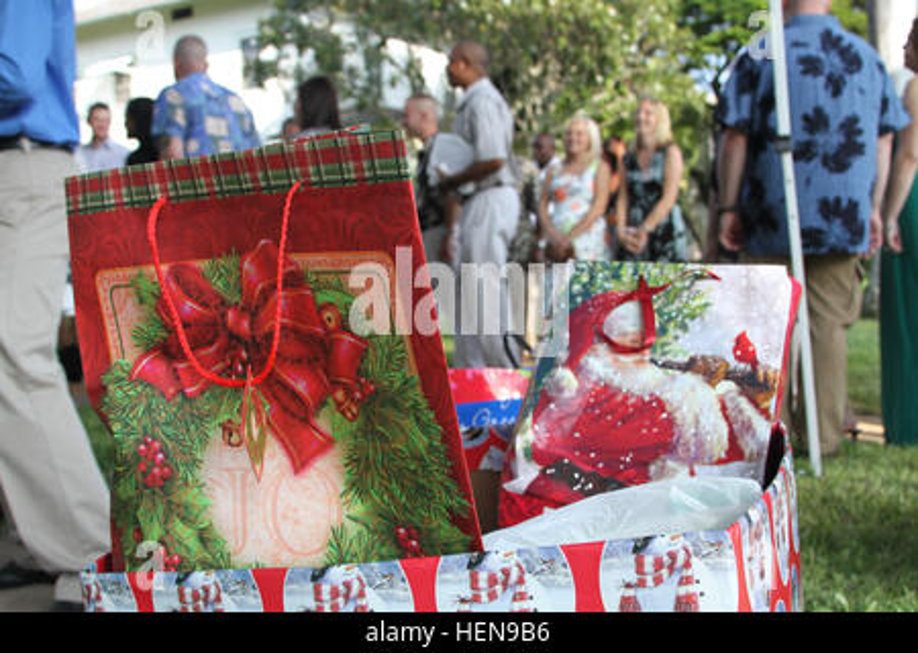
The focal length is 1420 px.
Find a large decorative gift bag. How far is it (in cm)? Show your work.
Position in the image: (268, 360)
Edges: (198, 160), (337, 560)
Size in pixels = √((337 − 198)² + (560 − 160)²) = 423 px
Physical size ≈ 31.0 cm
Distance from the camera = focal length × physical size / size in pixels = 1420 × 31.0 / 423 = 104.1 cm
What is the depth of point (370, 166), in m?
0.98
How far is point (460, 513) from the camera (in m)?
1.01
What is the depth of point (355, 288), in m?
1.01
